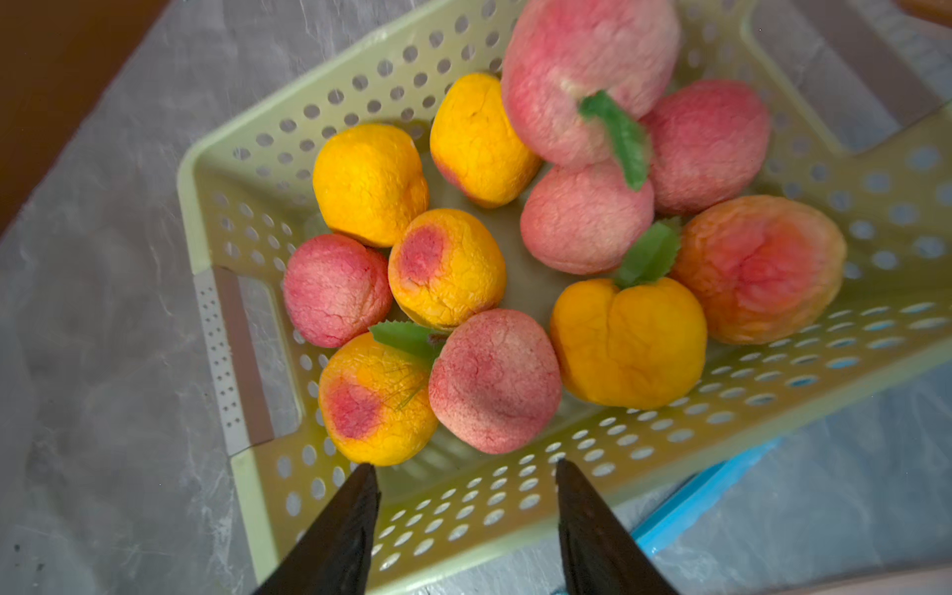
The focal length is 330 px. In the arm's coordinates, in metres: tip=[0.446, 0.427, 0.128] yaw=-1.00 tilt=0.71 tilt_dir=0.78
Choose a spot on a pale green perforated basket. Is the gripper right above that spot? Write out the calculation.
Pale green perforated basket: pixel (463, 505)
Spot straight below the gripper: (487, 447)
Gap right in the image ≈ -0.013 m
Gap up in the image ≈ -0.025 m
Image right, in the arm's axes = (cos(yaw), sin(yaw)) = (cos(-1.00), sin(-1.00)) = (0.540, -0.841)
Image up, in the arm's axes = (-sin(yaw), cos(yaw)) = (0.841, 0.540)
Move = gap right · image right + gap up · image up = -0.013 · (0.540, -0.841) + (-0.025) · (0.841, 0.540) = (-0.028, -0.003) m
Goal = tip + move = (0.446, 0.427) + (-0.028, -0.003) = (0.418, 0.424) m
Distance to move = √((-0.028)² + (-0.003)²) = 0.028 m
Lined up (within 0.02 m)? 0.028 ≥ 0.02, so no
